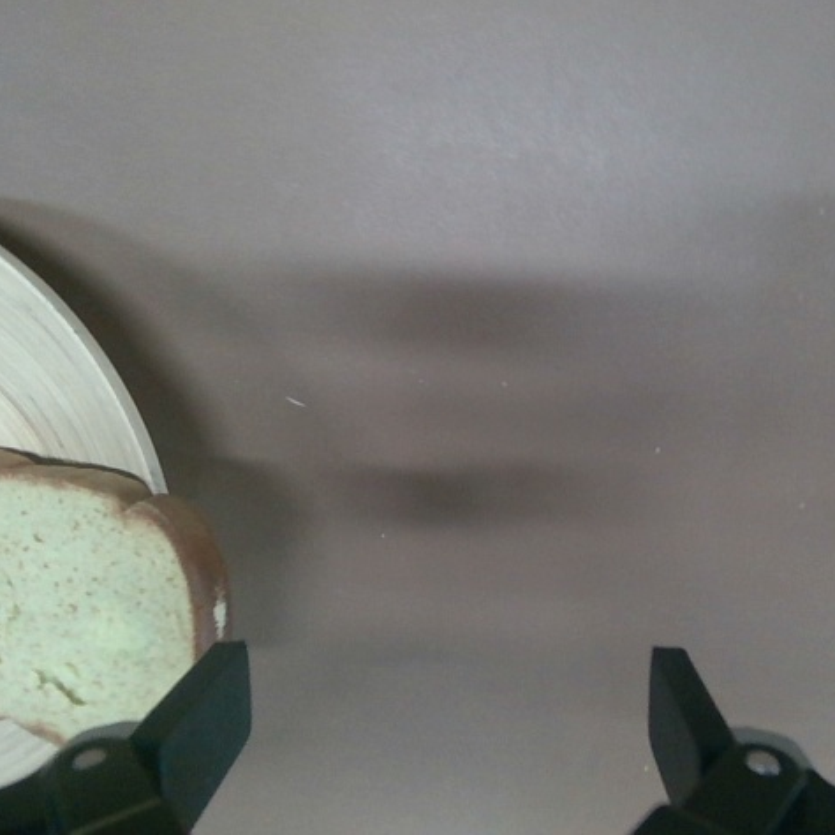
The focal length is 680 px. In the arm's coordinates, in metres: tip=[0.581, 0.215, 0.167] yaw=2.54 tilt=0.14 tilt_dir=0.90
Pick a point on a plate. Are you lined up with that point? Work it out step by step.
Plate: at (25, 381)
Going straight down, the gripper lands at: (478, 452)
Error right in the image ≈ -0.200 m
Error up in the image ≈ 0.041 m
Image right, in the arm's axes = (cos(yaw), sin(yaw)) = (cos(2.54), sin(2.54)) = (-0.824, 0.566)
Image up, in the arm's axes = (-sin(yaw), cos(yaw)) = (-0.566, -0.824)
Move = error right × image right + error up × image up = -0.200 × (-0.824, 0.566) + 0.041 × (-0.566, -0.824) = (0.142, -0.147) m
New position = tip + move = (0.581, 0.215) + (0.142, -0.147) = (0.723, 0.068) m
Distance to move = √(0.142² + (-0.147)²) = 0.204 m
Lined up (within 0.02 m)? 0.204 ≥ 0.02, so no
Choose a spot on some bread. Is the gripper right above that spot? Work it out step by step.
Bread: at (83, 580)
Going straight down, the gripper lands at: (478, 452)
Error right in the image ≈ -0.173 m
Error up in the image ≈ -0.042 m
Image right, in the arm's axes = (cos(yaw), sin(yaw)) = (cos(2.54), sin(2.54)) = (-0.824, 0.566)
Image up, in the arm's axes = (-sin(yaw), cos(yaw)) = (-0.566, -0.824)
Move = error right × image right + error up × image up = -0.173 × (-0.824, 0.566) + (-0.042) × (-0.566, -0.824) = (0.166, -0.063) m
New position = tip + move = (0.581, 0.215) + (0.166, -0.063) = (0.747, 0.152) m
Distance to move = √(0.166² + (-0.063)²) = 0.178 m
Lined up (within 0.02 m)? 0.178 ≥ 0.02, so no
